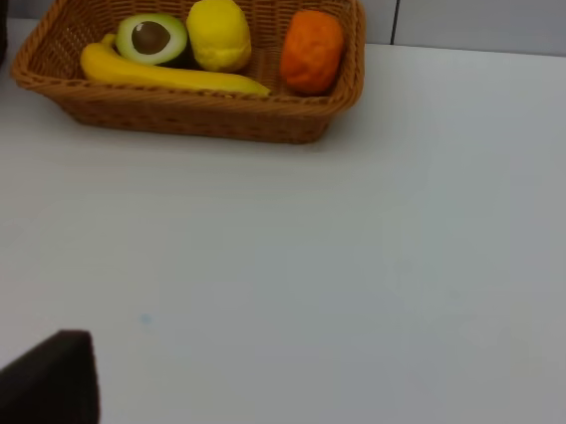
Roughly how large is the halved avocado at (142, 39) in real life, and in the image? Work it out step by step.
Actual span ≈ 7.0 cm
Endpoints: (116, 39), (187, 39)
Apparent span = 187 - 116 = 71 px
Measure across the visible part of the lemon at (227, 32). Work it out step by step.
Actual span ≈ 5.5 cm
Endpoints: (192, 42), (248, 27)
Apparent span = √((248 - 192)² + (42 - 27)²) = 58 px
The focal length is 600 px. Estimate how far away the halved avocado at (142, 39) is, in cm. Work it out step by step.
Depth = focal length · actual span / apparent span = 600 · 7.0 / 71 = 59.2 cm
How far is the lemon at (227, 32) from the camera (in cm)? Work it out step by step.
Depth = focal length · actual span / apparent span = 600 · 5.5 / 58 = 56.9 cm
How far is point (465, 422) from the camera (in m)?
0.385
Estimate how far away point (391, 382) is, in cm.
40.1
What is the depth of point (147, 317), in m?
0.428
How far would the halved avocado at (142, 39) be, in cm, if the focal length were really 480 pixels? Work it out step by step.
Depth = focal length · actual span / apparent span = 480 · 7.0 / 71 = 47.3 cm
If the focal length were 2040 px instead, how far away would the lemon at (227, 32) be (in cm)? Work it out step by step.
Depth = focal length · actual span / apparent span = 2040 · 5.5 / 58 = 193.4 cm
